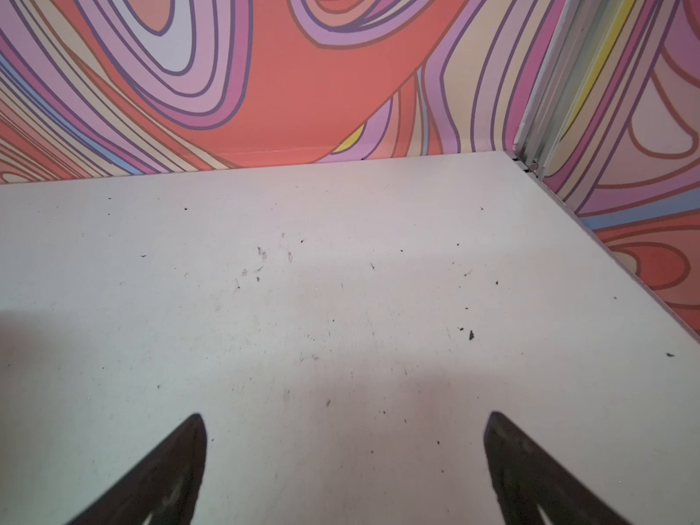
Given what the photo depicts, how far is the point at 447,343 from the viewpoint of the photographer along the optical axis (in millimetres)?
204

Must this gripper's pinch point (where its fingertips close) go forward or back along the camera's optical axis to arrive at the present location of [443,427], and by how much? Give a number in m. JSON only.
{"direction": "forward", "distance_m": 0.073}

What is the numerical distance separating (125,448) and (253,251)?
0.509 feet

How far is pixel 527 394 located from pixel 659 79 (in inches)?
12.04

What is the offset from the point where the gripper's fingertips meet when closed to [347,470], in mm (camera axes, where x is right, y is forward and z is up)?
(3, 59, -52)

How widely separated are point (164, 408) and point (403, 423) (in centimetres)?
14.2

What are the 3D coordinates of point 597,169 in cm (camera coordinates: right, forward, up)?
(28.4, 34.6, 10.0)

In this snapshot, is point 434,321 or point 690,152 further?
point 690,152

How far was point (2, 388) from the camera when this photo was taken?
7.15 inches

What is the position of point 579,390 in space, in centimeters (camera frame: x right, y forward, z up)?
(13.9, 18.2, -7.3)

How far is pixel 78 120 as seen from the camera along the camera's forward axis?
1.163ft

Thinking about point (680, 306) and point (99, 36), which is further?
point (99, 36)

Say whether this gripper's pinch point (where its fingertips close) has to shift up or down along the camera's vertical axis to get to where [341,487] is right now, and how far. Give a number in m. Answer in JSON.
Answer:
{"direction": "down", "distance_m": 0.056}

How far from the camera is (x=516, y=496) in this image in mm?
81

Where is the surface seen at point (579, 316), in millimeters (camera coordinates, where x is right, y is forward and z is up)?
(166, 218, -37)

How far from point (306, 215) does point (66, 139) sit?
0.342 meters

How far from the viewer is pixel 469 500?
145 millimetres

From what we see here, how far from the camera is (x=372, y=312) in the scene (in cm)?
22.2

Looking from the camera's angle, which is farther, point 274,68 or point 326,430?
point 274,68

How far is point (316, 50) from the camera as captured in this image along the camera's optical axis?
13.23 inches

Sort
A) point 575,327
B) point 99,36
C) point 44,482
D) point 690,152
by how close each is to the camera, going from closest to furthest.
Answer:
point 44,482 → point 575,327 → point 690,152 → point 99,36

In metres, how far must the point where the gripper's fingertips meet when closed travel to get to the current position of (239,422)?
0.103

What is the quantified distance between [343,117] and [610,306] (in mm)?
333

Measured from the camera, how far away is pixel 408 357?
197mm

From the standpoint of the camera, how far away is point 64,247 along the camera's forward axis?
0.273 m

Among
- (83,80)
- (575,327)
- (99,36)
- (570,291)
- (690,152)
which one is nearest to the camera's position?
(575,327)

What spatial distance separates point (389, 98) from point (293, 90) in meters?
0.121
